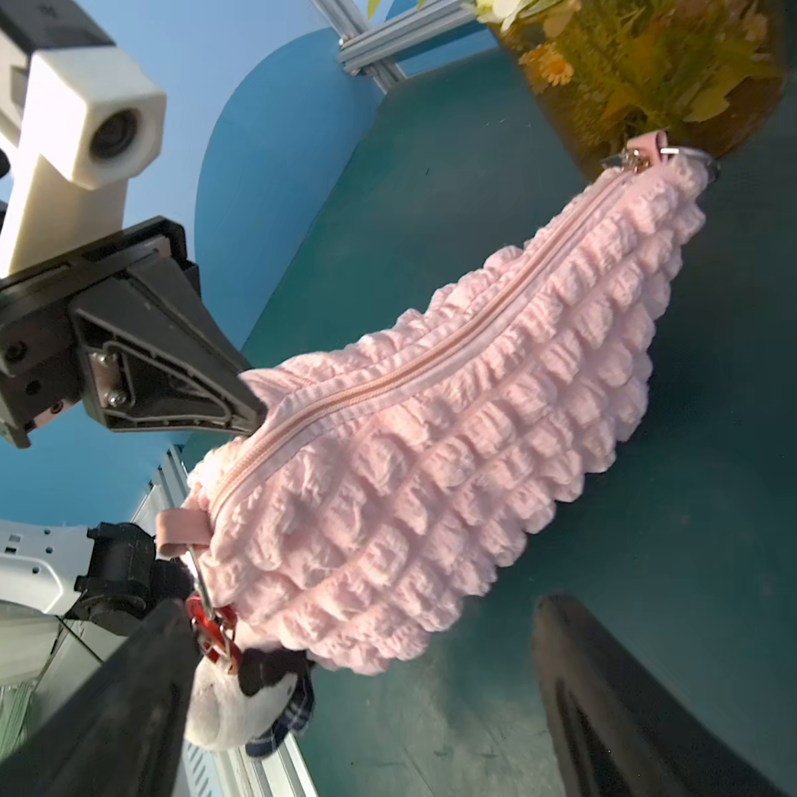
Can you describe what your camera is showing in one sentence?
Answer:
A black robot gripper is at the zipper edge of a puffy pink bag with a plush charm on it, above a dark green surface with a vase of flowers nearby.
Current distance from fingertips to the bag at (438, 449), in millimetres? Return JSON.
Answer:
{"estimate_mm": 107}
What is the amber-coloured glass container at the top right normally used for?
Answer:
Holding flowers
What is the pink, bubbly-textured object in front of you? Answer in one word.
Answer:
Bag
Break down the path from the hand to the decoration at (230, 705) into its three gripper-frame parts. Report lengths in millimetres. Return JSON. Positive means left and up and forward.
Answer:
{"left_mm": 61, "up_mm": -146, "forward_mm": 66}
